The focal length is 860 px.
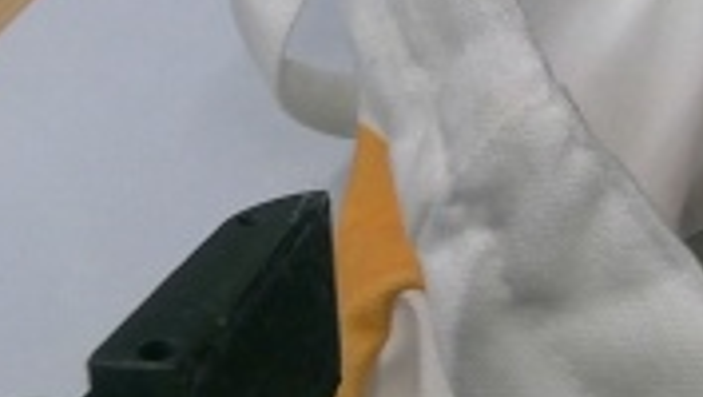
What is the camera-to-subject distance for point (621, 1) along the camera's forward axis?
8.15 inches

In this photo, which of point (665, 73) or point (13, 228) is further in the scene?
point (13, 228)

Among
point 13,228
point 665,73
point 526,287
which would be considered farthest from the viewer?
point 13,228

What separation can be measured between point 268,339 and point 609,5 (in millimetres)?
157

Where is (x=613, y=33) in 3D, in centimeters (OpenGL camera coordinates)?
(6.4, 4.1, -20.3)

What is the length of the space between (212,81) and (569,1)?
0.486 feet

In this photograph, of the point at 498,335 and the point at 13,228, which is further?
the point at 13,228

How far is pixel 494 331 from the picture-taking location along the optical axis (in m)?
0.123

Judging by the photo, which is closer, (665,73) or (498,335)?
(498,335)

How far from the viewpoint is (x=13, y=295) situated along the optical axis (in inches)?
12.09

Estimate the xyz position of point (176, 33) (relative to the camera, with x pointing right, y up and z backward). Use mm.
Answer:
(-62, 61, -339)

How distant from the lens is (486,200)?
0.124m

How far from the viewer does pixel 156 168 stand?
30.8cm

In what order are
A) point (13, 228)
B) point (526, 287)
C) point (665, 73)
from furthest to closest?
point (13, 228), point (665, 73), point (526, 287)

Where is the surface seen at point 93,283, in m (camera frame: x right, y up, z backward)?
(-0.079, -0.027, -0.295)

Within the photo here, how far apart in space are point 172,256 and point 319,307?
198 mm

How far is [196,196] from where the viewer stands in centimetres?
29.5

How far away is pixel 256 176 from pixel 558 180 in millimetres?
191

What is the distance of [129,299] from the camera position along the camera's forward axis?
11.23 inches

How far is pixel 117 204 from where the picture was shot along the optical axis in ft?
1.009

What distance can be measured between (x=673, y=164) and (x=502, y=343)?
7.9 centimetres

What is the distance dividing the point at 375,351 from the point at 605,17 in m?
0.104

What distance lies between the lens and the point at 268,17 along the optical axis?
20.7 cm
